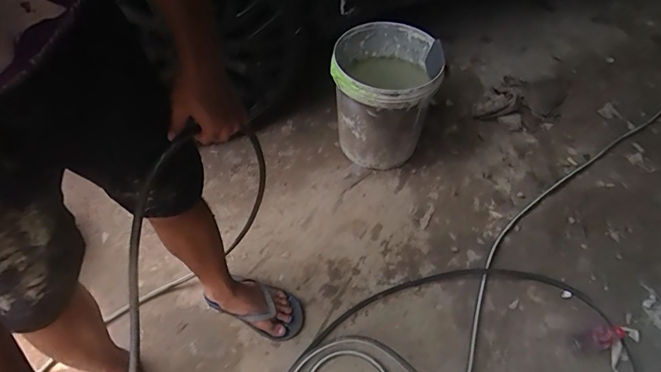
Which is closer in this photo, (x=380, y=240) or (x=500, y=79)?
(x=380, y=240)

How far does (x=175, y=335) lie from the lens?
1120 millimetres

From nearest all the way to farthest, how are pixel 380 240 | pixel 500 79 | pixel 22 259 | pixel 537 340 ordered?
pixel 22 259 → pixel 537 340 → pixel 380 240 → pixel 500 79

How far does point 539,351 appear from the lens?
1060 mm

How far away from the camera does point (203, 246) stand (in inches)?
36.21

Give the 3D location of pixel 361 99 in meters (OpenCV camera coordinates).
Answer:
(0.087, -0.239, 1.153)

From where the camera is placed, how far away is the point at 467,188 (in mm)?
1371

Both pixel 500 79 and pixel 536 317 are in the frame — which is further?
pixel 500 79

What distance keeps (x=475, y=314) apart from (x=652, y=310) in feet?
1.516

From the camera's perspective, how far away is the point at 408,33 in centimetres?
130.1

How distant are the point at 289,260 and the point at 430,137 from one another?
0.695 meters

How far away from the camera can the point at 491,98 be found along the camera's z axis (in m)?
1.580

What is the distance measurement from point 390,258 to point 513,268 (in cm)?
34.7

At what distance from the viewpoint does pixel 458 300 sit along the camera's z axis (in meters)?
1.136

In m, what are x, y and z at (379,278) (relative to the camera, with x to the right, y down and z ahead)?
(0.139, 0.260, 1.179)

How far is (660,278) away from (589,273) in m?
0.195

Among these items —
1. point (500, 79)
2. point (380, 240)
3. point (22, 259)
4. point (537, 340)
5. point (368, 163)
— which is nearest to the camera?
point (22, 259)

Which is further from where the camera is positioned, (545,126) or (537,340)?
(545,126)

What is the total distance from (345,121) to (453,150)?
0.432m

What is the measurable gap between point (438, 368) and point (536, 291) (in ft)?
1.144

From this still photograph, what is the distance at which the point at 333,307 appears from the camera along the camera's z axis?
1.132m

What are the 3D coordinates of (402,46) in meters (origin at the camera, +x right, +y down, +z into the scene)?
(0.234, -0.450, 1.344)

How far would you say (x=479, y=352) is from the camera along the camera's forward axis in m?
1.074
